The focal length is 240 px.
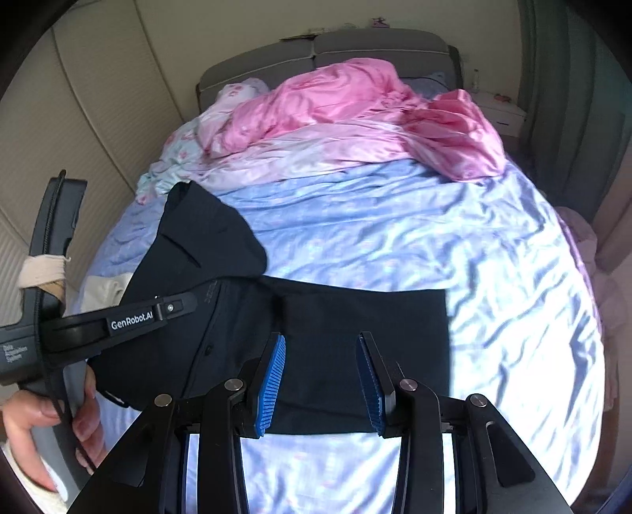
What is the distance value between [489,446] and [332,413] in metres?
0.316

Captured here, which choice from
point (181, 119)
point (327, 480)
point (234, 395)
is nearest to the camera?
point (234, 395)

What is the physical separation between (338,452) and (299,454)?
6.1cm

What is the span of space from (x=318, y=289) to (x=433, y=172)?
0.434 metres

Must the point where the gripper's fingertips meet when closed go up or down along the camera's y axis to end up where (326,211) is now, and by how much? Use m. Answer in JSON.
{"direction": "up", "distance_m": 0.166}

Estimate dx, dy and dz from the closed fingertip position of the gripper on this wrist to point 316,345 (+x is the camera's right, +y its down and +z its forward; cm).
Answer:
(-0.5, 8.0, 24.7)

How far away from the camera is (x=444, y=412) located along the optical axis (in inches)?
2.51

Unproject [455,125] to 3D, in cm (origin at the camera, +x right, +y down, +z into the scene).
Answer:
(33.7, -36.2, 45.1)

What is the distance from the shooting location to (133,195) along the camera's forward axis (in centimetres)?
139.9

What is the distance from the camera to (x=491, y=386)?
0.282 m

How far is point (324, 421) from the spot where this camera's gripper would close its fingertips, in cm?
25.5

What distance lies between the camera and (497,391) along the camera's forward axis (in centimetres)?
27.5

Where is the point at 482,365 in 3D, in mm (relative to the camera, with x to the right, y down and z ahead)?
(260, 149, 305)

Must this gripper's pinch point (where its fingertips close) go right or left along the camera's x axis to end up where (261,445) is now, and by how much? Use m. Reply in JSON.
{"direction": "left", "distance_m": 0.094}

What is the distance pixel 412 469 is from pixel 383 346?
332 mm

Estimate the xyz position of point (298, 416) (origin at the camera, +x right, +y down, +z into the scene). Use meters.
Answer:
(-0.030, 0.212, 0.311)

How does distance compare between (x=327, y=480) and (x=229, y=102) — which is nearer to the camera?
(x=327, y=480)

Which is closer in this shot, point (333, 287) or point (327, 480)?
point (327, 480)

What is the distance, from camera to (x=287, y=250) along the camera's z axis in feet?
1.608

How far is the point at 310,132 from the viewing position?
2.040ft

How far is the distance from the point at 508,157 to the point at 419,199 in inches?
21.64

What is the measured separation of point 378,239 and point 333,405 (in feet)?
1.029

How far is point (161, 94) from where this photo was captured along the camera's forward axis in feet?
4.504

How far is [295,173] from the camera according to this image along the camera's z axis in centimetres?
59.8

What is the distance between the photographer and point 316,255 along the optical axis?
18.81 inches

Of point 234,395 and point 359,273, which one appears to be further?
point 359,273

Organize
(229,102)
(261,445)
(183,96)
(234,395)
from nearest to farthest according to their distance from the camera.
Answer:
(234,395) → (261,445) → (229,102) → (183,96)
